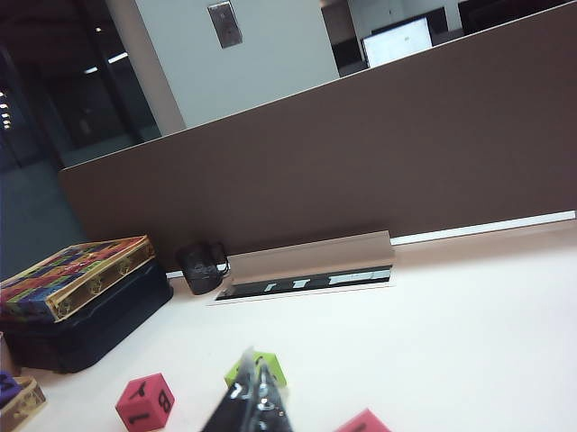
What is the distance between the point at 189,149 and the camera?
0.85m

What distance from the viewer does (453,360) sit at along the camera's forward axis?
19.19 inches

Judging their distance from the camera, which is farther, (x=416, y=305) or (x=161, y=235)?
(x=161, y=235)

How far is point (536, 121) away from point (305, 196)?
416 millimetres

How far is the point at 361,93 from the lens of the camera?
2.307ft

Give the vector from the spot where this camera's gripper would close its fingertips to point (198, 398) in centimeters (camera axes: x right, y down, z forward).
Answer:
(-12.5, 22.2, 48.4)

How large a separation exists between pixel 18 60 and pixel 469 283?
3336 mm

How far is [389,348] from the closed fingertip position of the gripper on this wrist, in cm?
48.7

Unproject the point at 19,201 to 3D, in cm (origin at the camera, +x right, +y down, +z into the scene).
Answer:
(-189.2, -9.4, 284.0)

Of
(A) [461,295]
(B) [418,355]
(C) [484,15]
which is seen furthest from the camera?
(C) [484,15]

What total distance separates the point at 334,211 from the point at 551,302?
0.40m

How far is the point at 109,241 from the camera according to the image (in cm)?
102.6

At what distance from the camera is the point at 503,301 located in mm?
555

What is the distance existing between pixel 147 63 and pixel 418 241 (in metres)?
2.37

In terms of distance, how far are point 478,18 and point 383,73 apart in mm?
2782

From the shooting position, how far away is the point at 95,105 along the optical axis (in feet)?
9.71

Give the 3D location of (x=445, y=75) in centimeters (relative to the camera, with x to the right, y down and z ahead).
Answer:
(24.2, -22.2, 65.5)

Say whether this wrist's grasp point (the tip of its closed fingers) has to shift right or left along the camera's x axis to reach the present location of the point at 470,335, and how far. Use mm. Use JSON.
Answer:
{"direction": "right", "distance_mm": 230}

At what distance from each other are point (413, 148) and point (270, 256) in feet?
1.21

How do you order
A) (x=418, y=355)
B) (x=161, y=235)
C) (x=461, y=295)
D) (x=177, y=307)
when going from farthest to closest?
(x=161, y=235)
(x=177, y=307)
(x=461, y=295)
(x=418, y=355)

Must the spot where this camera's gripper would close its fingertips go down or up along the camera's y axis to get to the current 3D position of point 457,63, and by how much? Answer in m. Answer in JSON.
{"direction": "up", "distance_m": 0.274}

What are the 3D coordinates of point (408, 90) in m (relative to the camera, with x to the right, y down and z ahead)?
(0.190, -0.206, 0.680)

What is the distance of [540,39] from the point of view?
59.9 centimetres

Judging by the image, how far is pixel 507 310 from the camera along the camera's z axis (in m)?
0.54

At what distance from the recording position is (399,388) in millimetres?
476

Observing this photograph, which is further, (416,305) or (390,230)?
(390,230)
